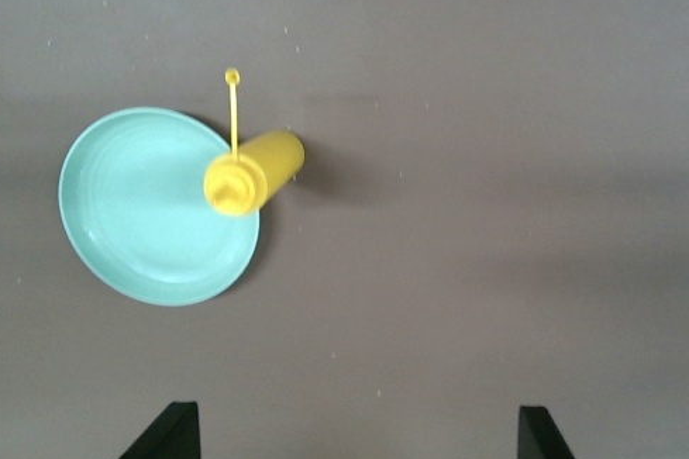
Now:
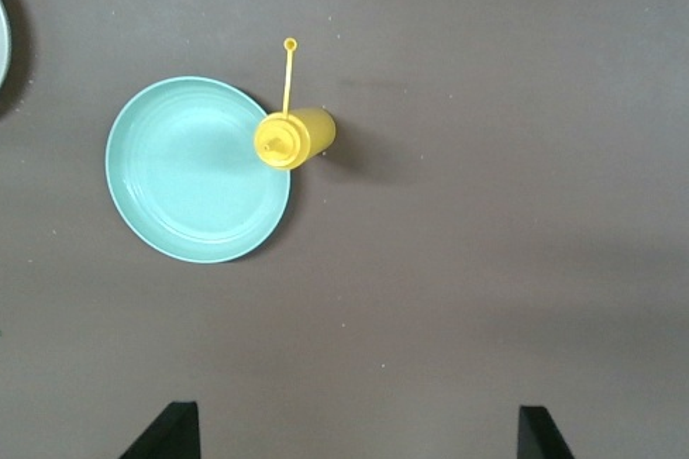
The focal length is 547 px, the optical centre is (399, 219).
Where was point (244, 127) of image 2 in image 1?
[204, 155]
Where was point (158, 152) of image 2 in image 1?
[116, 191]
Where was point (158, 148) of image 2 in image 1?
[115, 186]
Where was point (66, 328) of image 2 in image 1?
[45, 378]
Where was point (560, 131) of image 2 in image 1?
[550, 135]
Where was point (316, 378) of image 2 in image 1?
[310, 410]
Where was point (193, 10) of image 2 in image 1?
[135, 33]
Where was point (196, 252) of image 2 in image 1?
[169, 294]
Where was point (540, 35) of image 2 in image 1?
[521, 30]
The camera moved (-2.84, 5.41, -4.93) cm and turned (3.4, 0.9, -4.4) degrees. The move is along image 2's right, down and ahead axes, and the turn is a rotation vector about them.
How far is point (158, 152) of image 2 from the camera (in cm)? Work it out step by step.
Same point in image 1: (116, 191)
Lens distortion: small
With the camera's turn undone = (116, 191) rotated by (-3.4, -0.9, 4.4) degrees = (108, 201)
Parallax in x = 108 - 158 = -50 px
Pixels from centre = 108 - 399 = -291 px
Depth = (focal length * move right - pixels from centre * move ahead) / parallax = (547 * (-2.84) - (-291) * (-4.93)) / (-50) = (-1553.48 - 1434.63) / (-50) = -2988.11 / (-50) = 59.8 cm
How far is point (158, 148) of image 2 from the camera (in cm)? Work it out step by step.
Same point in image 1: (115, 186)
Lens distortion: small
With the camera's turn undone = (115, 186) rotated by (-3.4, -0.9, 4.4) degrees = (107, 196)
Parallax in x = 107 - 158 = -51 px
Pixels from centre = 107 - 399 = -292 px
Depth = (focal length * move right - pixels from centre * move ahead) / parallax = (547 * (-2.84) - (-292) * (-4.93)) / (-51) = (-1553.48 - 1439.56) / (-51) = -2993.04 / (-51) = 58.7 cm
